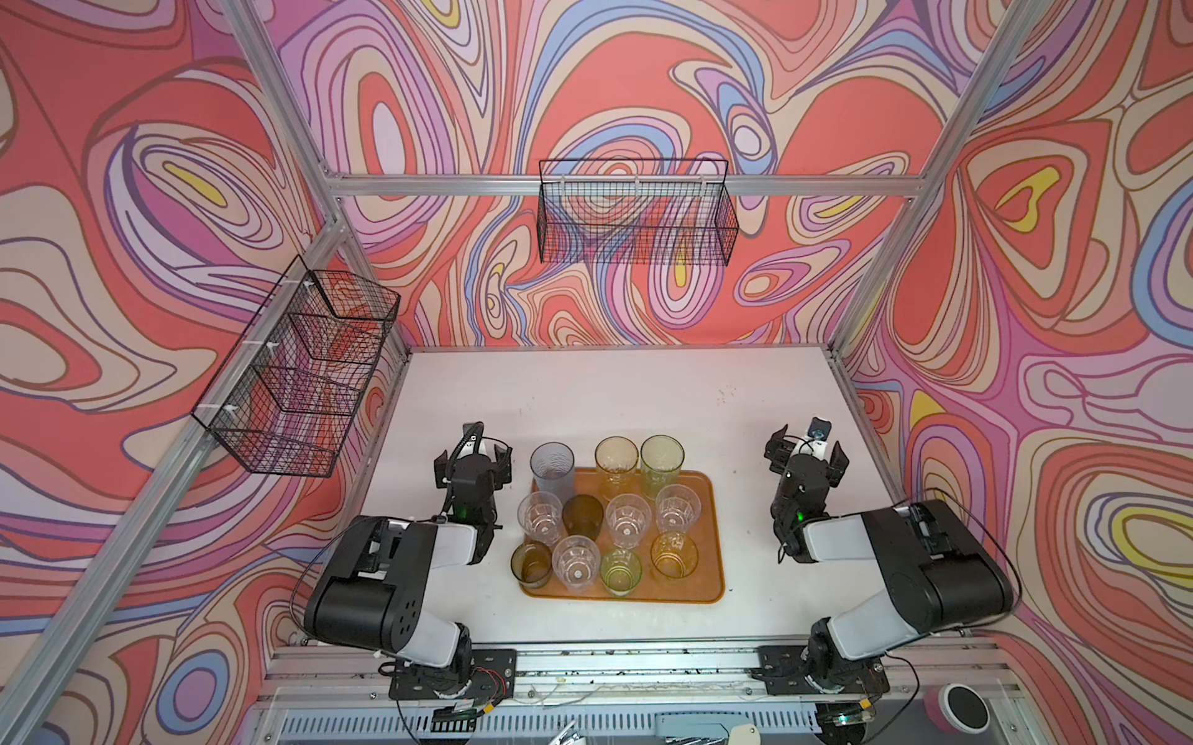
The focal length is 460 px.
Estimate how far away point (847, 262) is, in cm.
108.3
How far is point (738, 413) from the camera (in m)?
1.135
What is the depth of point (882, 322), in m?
1.086
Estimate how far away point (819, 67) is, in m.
0.788
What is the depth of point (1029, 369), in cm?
70.5
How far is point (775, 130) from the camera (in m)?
0.868
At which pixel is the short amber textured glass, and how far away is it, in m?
(531, 562), 0.855 m
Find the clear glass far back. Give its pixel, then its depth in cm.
(678, 507), 91.6 cm
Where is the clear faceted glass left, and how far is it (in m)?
(539, 516), 0.913 m
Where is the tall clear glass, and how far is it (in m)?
(629, 519), 0.914 m
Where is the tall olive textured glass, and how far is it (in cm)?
(583, 514), 85.3 cm
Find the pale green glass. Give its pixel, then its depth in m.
(622, 572), 0.855 m
